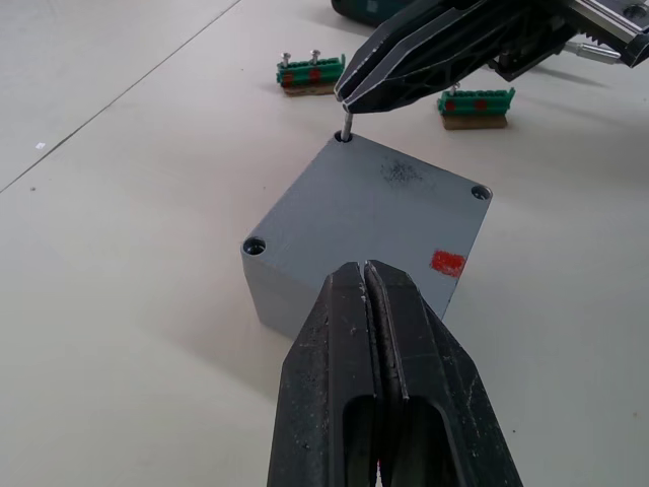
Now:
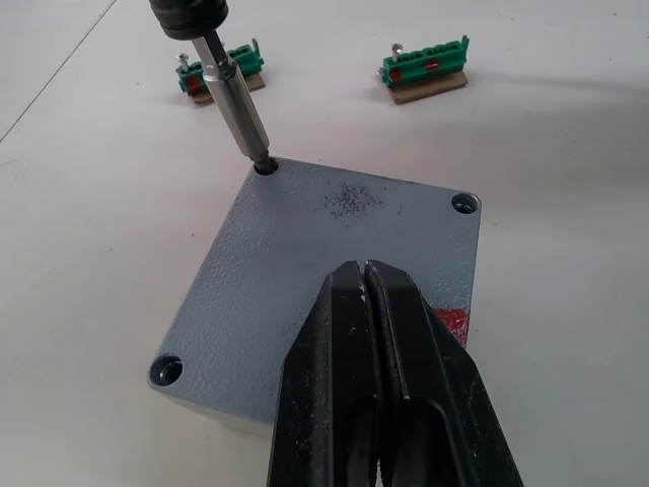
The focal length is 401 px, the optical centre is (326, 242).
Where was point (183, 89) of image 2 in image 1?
[277, 80]
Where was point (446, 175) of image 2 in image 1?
hidden
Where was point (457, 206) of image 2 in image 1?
[475, 194]
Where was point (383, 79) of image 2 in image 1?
[439, 107]
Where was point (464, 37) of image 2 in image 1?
[512, 88]
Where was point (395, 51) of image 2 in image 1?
[453, 88]
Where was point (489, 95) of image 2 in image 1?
[522, 139]
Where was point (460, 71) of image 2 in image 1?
[503, 115]
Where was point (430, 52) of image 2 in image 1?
[481, 94]
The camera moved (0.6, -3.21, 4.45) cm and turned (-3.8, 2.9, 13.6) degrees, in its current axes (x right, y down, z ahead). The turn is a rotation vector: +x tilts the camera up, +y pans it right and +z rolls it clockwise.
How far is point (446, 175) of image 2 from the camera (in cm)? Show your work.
Same point in image 1: hidden, so can't triangulate
Depth by eye: about 19.0 cm
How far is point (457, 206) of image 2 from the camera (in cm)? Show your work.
Same point in image 1: (475, 194)
Lens distortion: small
With the camera's turn undone = (475, 194) rotated by (3.8, -2.9, -13.6) degrees = (436, 137)
Shift in y = 137 - 206 = -69 px
Pixels from centre = 137 - 242 = -105 px
Depth = (focal length * move down - pixels from centre * move ahead) / shift = (401 * (-3.21) - (-105) * 4.45) / (-69) = (-1287.21 - (-467.25)) / (-69) = -819.96 / (-69) = 11.9 cm
